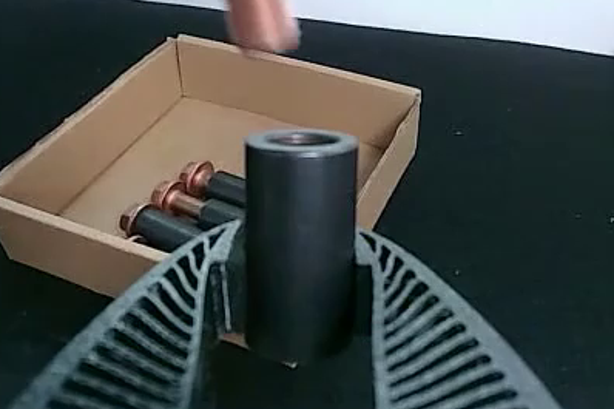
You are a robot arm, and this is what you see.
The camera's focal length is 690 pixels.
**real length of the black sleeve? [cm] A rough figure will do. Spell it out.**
Four centimetres.

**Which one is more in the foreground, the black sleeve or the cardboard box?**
The black sleeve.

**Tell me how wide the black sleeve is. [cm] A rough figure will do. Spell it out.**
Two centimetres.

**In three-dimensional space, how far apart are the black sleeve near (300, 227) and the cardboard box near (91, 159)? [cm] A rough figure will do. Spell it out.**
Twenty-eight centimetres.

